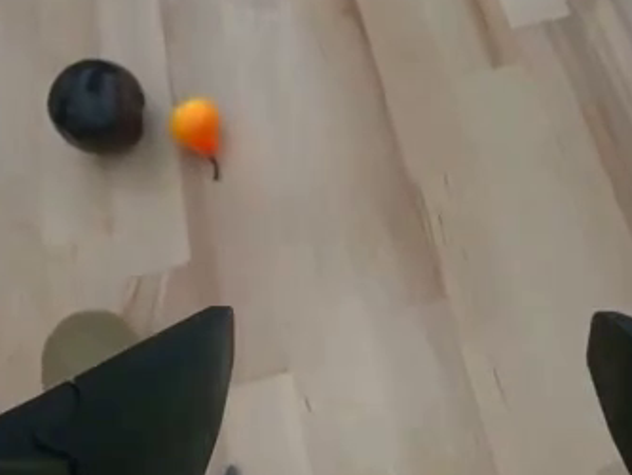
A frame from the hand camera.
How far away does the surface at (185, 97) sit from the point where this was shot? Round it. 42 cm
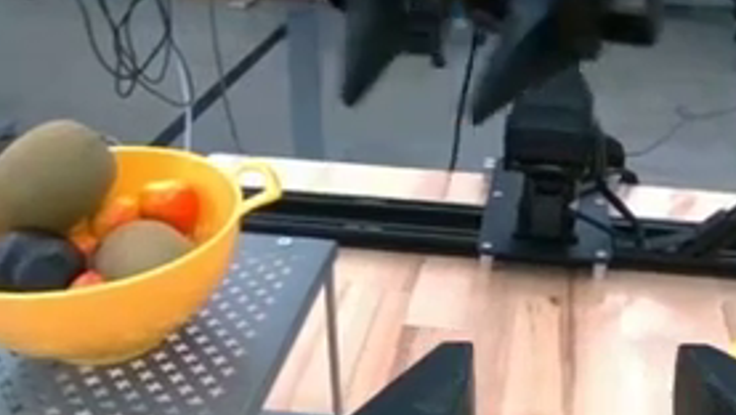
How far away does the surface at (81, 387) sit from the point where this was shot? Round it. 44 cm
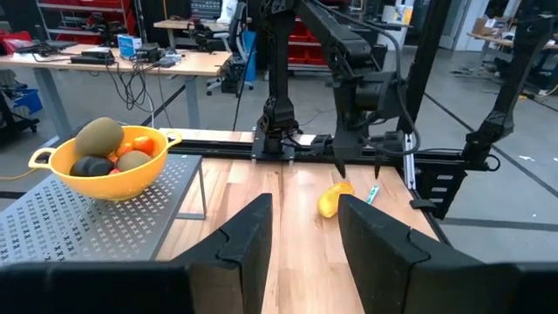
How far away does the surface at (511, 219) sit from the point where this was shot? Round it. 196 cm
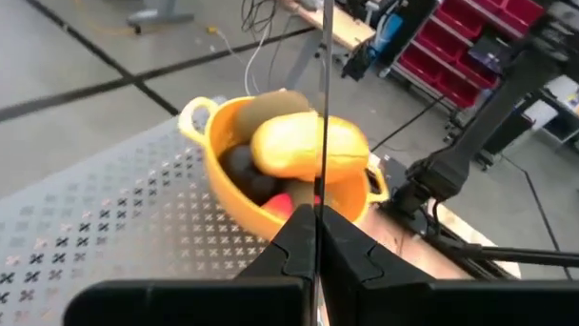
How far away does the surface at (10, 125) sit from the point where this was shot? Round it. 134 cm
